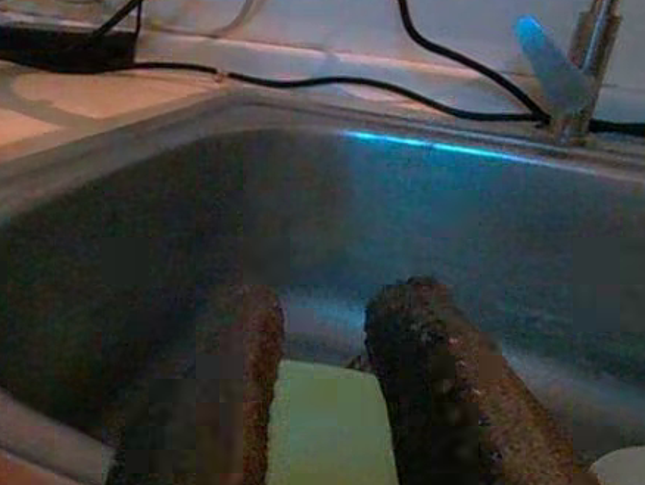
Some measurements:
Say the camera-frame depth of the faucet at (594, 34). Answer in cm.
approx. 41.2 cm

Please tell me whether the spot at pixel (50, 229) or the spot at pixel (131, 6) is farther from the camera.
the spot at pixel (131, 6)

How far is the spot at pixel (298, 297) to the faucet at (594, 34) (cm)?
approx. 28.2 cm

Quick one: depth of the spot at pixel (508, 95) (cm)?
approx. 47.5 cm

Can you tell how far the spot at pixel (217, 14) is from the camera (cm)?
approx. 54.6 cm

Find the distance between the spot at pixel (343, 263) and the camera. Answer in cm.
approx. 46.4 cm

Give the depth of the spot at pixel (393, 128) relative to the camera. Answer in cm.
approx. 44.1 cm

